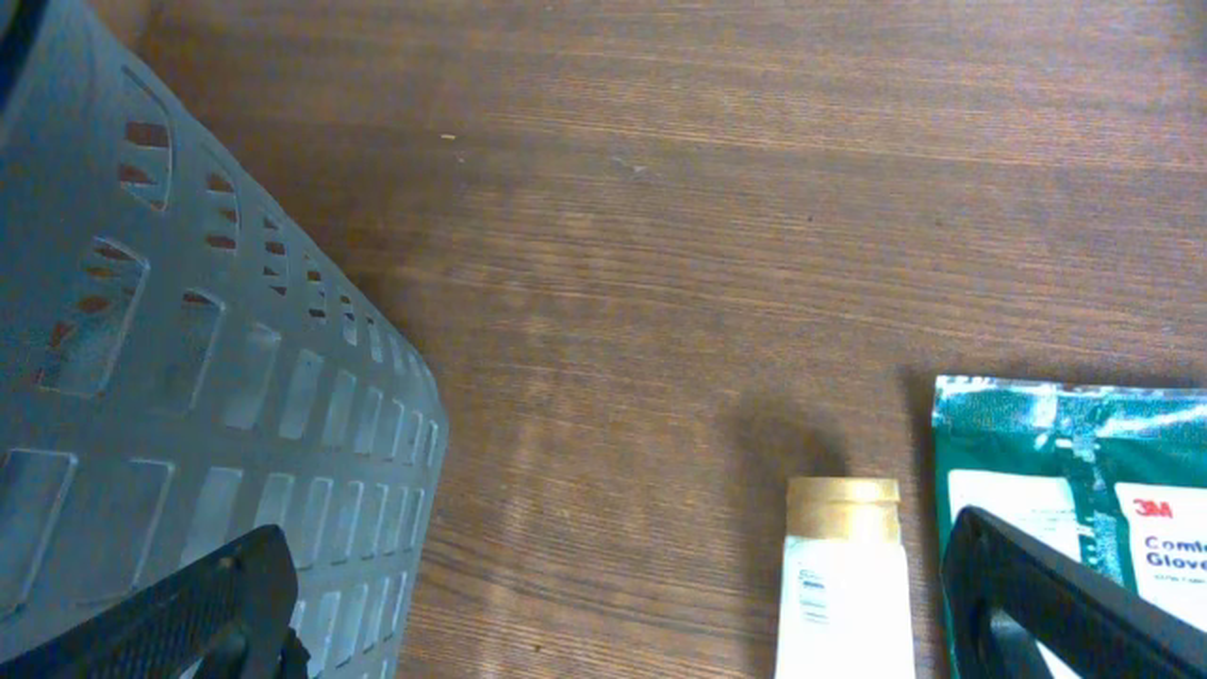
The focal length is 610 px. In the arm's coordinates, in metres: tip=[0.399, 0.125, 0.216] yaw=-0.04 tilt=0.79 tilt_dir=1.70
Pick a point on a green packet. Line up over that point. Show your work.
Green packet: at (1075, 459)
Going straight down, the gripper lands at: (673, 548)
Gap right in the image: about 0.187 m
Gap up in the image: about 0.040 m
Image right, in the arm's axes = (cos(yaw), sin(yaw)) = (cos(-0.04), sin(-0.04)) = (0.999, -0.040)
Image up, in the arm's axes = (-sin(yaw), cos(yaw)) = (0.040, 0.999)
Move = gap right * image right + gap up * image up = 0.187 * (0.999, -0.040) + 0.040 * (0.040, 0.999) = (0.188, 0.032) m
Target = tip + move = (0.399, 0.125) + (0.188, 0.032) = (0.587, 0.157) m
Distance to move = sqrt(0.188^2 + 0.032^2) = 0.191 m
Lined up already (within 0.02 m)? 0.191 >= 0.02, so no
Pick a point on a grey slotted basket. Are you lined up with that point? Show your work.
Grey slotted basket: at (219, 402)
Going straight down, the gripper lands at: (673, 548)
Gap right in the image: about -0.097 m
Gap up in the image: about 0.033 m
Image right, in the arm's axes = (cos(yaw), sin(yaw)) = (cos(-0.04), sin(-0.04)) = (0.999, -0.040)
Image up, in the arm's axes = (-sin(yaw), cos(yaw)) = (0.040, 0.999)
Move = gap right * image right + gap up * image up = -0.097 * (0.999, -0.040) + 0.033 * (0.040, 0.999) = (-0.096, 0.037) m
Target = tip + move = (0.399, 0.125) + (-0.096, 0.037) = (0.303, 0.162) m
Distance to move = sqrt((-0.096)^2 + 0.037^2) = 0.103 m
Lined up (within 0.02 m)? 0.103 >= 0.02, so no
